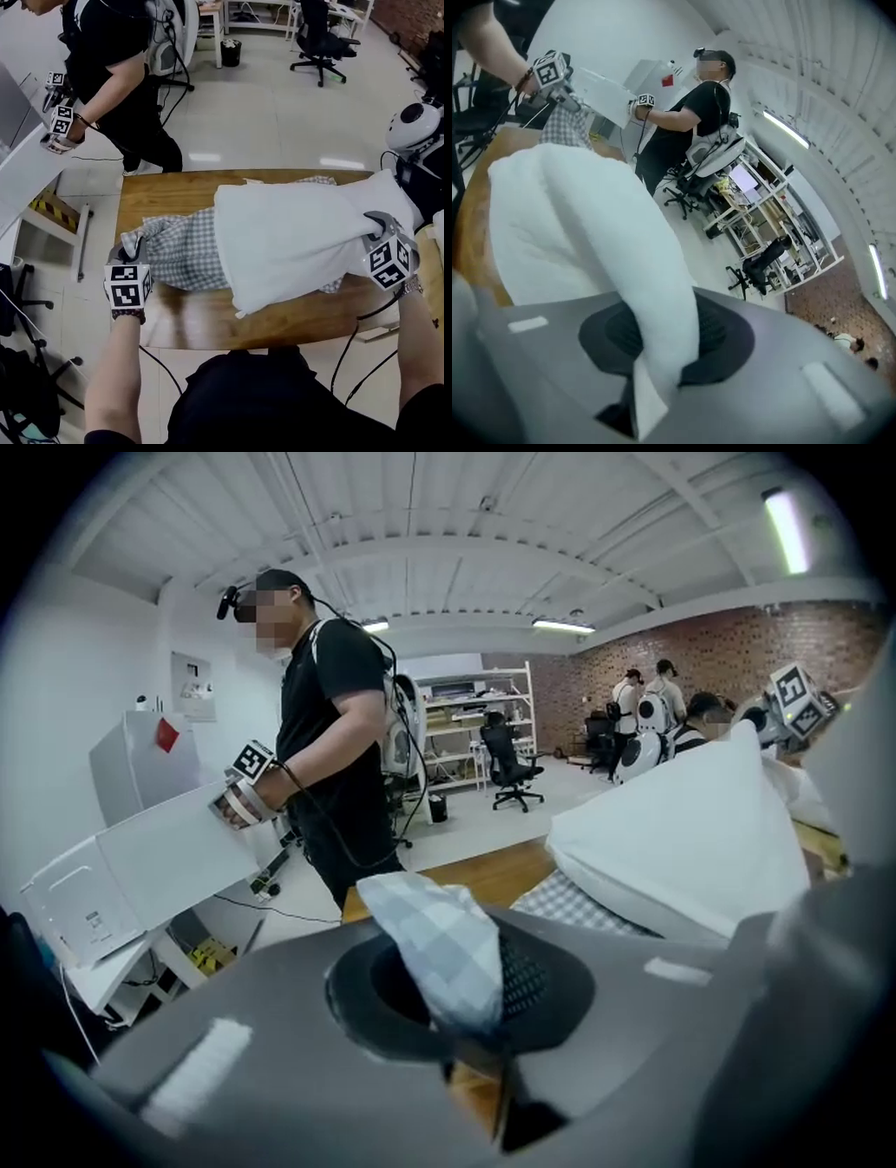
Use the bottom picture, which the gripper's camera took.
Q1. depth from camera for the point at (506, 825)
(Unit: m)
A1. 2.09

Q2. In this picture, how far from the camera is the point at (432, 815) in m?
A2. 2.36

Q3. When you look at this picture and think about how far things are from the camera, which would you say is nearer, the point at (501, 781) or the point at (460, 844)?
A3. point at (460, 844)

